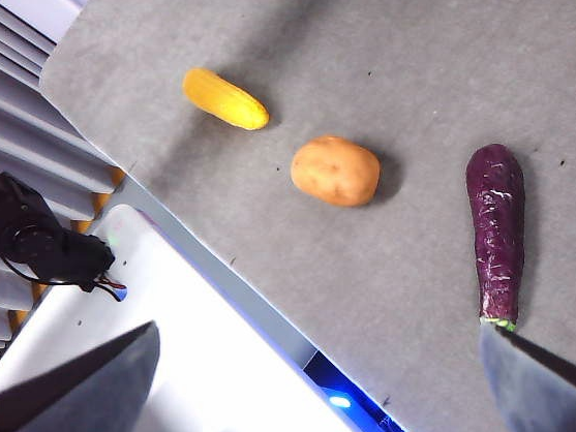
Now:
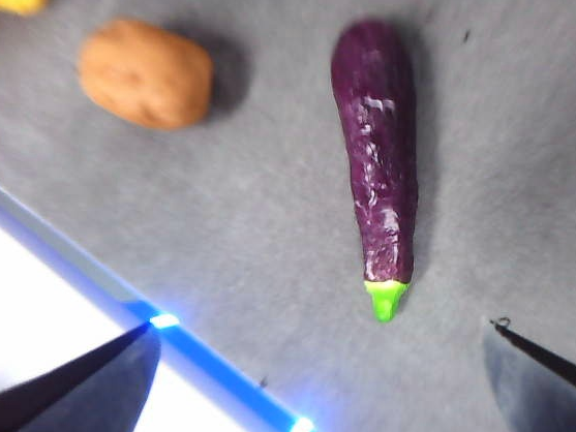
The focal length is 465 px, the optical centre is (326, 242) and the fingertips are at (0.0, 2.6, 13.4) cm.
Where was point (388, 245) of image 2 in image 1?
[501, 291]
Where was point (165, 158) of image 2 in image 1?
[331, 229]
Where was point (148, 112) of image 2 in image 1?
[338, 191]
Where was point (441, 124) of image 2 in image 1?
[542, 218]
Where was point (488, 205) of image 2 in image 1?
out of view
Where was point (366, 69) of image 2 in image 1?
[493, 172]
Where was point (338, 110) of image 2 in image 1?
[469, 199]
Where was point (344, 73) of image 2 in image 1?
[477, 174]
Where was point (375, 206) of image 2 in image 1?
[494, 261]
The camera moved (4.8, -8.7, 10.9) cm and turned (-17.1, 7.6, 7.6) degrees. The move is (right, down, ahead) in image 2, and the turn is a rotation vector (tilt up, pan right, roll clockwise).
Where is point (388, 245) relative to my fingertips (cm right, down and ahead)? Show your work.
Match in image 1: (501, 291)
Lens distortion: small
With the camera's turn undone = (501, 291) rotated by (17.1, -7.6, -7.6) degrees = (432, 133)
Parallax in y = 133 - 245 = -112 px
Pixels from centre = 133 - 242 = -109 px
Depth = (focal length * move down - pixels from centre * move ahead) / parallax = (465 * (-8.7) - (-109) * 10.9) / (-112) = (-4045.5 - (-1188.1)) / (-112) = -2857.4 / (-112) = 25.5 cm
Right of the camera = (x - centre x) * depth / focal length = (388 - 326) * 25.5 / 465 = 3.4 cm
Down from the camera = (y - centre y) * depth / focal length = (245 - 242) * 25.5 / 465 = 0.2 cm
Offset = (right, down, depth) - fingertips = (3.4, 0.2, 25.5) - (0.0, 2.6, 13.4) = (3.4, -2.4, 12.1) cm
Would the fingertips close on that exact spot? no
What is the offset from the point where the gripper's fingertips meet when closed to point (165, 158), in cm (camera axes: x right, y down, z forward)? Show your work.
Match in image 1: (331, 229)
Lens distortion: small
With the camera's turn undone = (331, 229) rotated by (17.1, -7.6, -7.6) degrees = (256, 88)
Parallax in x = 256 - 165 = 91 px
Pixels from centre = 256 - 326 = -70 px
Depth = (focal length * move right - pixels from centre * move ahead) / parallax = (465 * 4.8 - (-70) * 10.9) / 91 = (2232 - (-763)) / 91 = 2995 / 91 = 32.9 cm
Right of the camera = (x - centre x) * depth / focal length = (165 - 326) * 32.9 / 465 = -11.4 cm
Down from the camera = (y - centre y) * depth / focal length = (158 - 242) * 32.9 / 465 = -5.9 cm
Offset = (right, down, depth) - fingertips = (-11.4, -5.9, 32.9) - (0.0, 2.6, 13.4) = (-11.4, -8.5, 19.5) cm
Would the fingertips close on that exact spot? no
